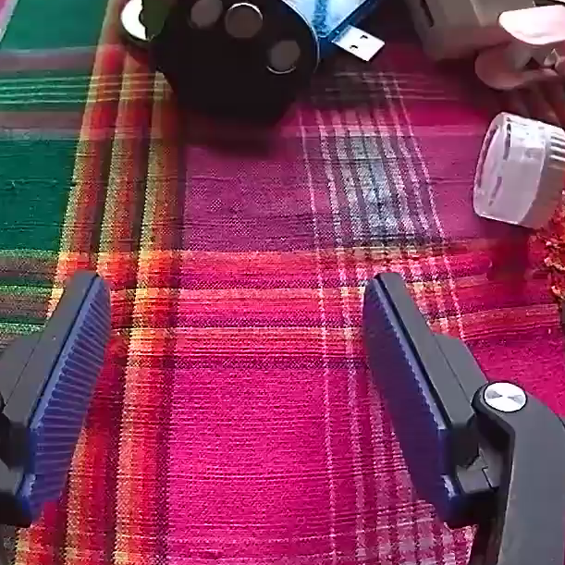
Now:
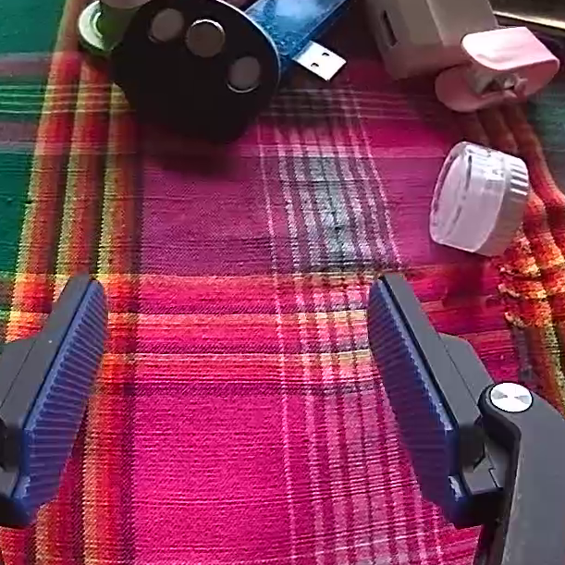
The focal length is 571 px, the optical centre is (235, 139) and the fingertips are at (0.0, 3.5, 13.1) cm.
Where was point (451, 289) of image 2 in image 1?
[496, 263]
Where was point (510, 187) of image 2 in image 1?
[550, 154]
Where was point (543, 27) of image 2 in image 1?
out of view
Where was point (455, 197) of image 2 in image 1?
[494, 169]
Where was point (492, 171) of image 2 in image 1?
[531, 139]
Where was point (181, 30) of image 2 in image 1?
[220, 15]
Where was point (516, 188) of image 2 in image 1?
[555, 154]
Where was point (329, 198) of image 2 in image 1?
[371, 175]
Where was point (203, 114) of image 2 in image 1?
[245, 97]
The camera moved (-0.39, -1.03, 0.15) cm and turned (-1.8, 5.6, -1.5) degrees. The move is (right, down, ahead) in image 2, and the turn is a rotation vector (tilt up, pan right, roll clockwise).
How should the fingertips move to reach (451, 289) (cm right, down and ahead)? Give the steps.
In image 1: (496, 263)
Lens distortion: significant, but it mostly cancels in the depth
Without the rotation = (496, 263) rotated by (1.8, -5.6, 1.5) degrees = (427, 246)
Parallax in y = 246 - 289 = -43 px
Pixels from centre = 246 - 139 = 107 px
Depth = (focal length * move down - pixels from centre * move ahead) / parallax = (571 * (-1.03) - 107 * 0.15) / (-43) = (-588.13 - 16.05) / (-43) = -604.18 / (-43) = 14.1 cm
Right of the camera ≈ 5.7 cm
Down from the camera ≈ 4.0 cm
Offset = (right, down, depth) - fingertips = (5.7, 4.0, 14.1) - (0.0, 3.5, 13.1) = (5.7, 0.5, 1.0) cm
Is that point where the fingertips would close? no
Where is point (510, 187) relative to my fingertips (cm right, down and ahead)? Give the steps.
In image 1: (550, 154)
Lens distortion: significant, but it mostly cancels in the depth
Without the rotation = (550, 154) rotated by (1.8, -5.6, 1.5) degrees = (480, 143)
Parallax in y = 143 - 187 = -44 px
Pixels from centre = 143 - 139 = 4 px
Depth = (focal length * move down - pixels from centre * move ahead) / parallax = (571 * (-1.03) - 4 * 0.15) / (-44) = (-588.13 - 0.6) / (-44) = -588.73 / (-44) = 13.4 cm
Right of the camera ≈ 7.1 cm
Down from the camera ≈ 1.2 cm
Offset = (right, down, depth) - fingertips = (7.1, 1.2, 13.4) - (0.0, 3.5, 13.1) = (7.1, -2.3, 0.3) cm
Is that point where the fingertips would close? no
